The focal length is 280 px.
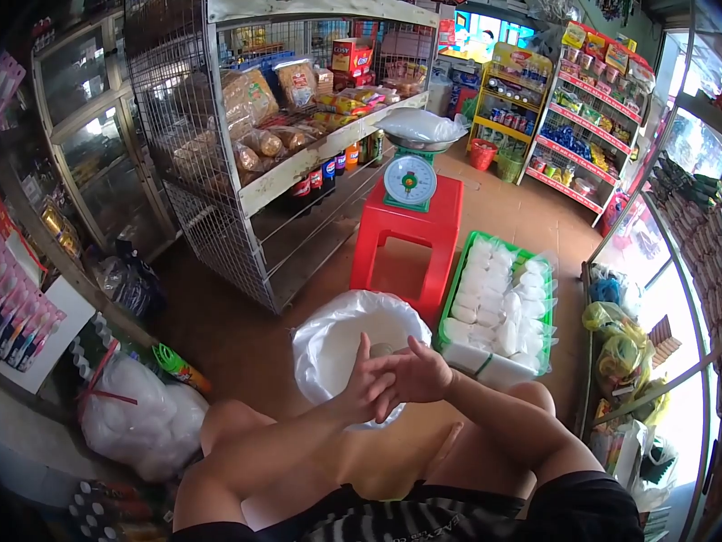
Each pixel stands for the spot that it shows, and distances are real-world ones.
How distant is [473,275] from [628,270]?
113.5cm

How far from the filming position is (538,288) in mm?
1015

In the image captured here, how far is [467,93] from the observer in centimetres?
236.3

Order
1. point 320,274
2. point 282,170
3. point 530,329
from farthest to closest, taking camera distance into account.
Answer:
1. point 320,274
2. point 530,329
3. point 282,170

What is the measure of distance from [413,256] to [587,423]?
3.357 feet

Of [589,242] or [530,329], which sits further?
[589,242]

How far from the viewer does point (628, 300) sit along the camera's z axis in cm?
87.5

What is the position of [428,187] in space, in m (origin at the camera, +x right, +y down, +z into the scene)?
(0.177, -0.219, 0.695)

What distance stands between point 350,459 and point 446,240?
28.69 inches

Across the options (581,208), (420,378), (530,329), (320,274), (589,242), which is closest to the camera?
(420,378)

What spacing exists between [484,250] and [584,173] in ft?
4.96

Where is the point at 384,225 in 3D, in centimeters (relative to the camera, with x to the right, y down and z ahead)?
(6.8, -13.2, 80.2)

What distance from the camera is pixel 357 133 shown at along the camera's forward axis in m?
0.85

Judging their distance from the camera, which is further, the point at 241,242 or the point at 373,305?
the point at 373,305

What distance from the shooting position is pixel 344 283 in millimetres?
1141

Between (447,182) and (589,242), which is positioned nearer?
(447,182)

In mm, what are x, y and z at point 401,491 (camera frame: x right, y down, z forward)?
(120, 699, 670)

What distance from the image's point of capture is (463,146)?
2.04m

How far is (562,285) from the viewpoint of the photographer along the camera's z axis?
4.192ft

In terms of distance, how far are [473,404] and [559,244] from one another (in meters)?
1.55

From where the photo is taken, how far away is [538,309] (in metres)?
0.92

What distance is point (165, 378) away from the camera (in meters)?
0.67

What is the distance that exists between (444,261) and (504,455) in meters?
0.58
